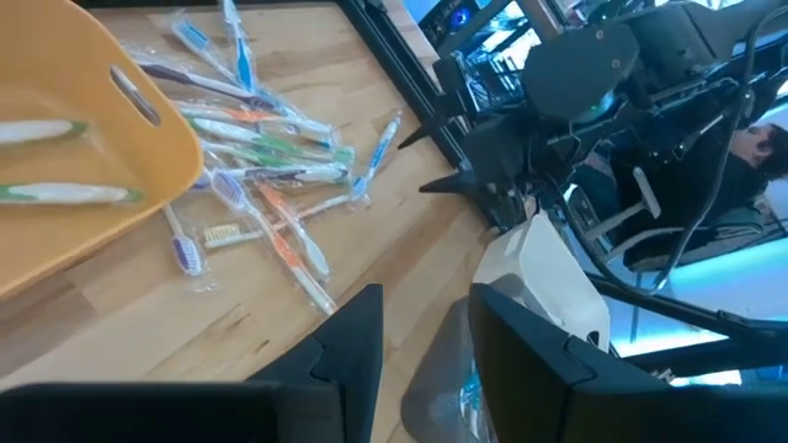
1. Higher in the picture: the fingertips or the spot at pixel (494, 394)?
the fingertips
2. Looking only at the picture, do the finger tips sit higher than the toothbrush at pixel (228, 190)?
no
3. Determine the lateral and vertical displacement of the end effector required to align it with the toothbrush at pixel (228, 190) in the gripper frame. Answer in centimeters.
left 14.5 cm / down 2.7 cm
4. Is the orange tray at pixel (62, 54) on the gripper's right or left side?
left
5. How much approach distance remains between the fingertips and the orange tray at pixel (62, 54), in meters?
approximately 0.174 m
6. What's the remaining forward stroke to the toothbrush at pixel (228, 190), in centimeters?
approximately 21.1 cm
